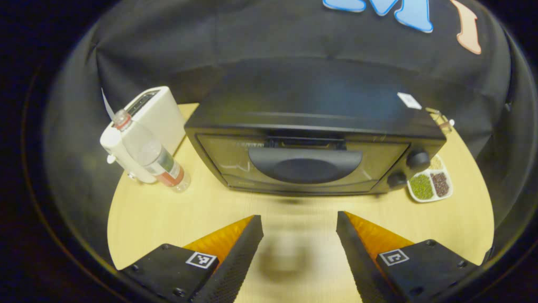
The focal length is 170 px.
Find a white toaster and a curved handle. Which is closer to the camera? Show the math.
White toaster: pixel (153, 109), depth ~ 27.7 cm
Curved handle: pixel (303, 166), depth ~ 15.4 cm
Depths: 15.4 < 27.7
Closer: curved handle
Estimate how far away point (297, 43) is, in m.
0.390
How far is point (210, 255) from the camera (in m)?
0.071
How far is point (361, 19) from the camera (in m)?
0.317
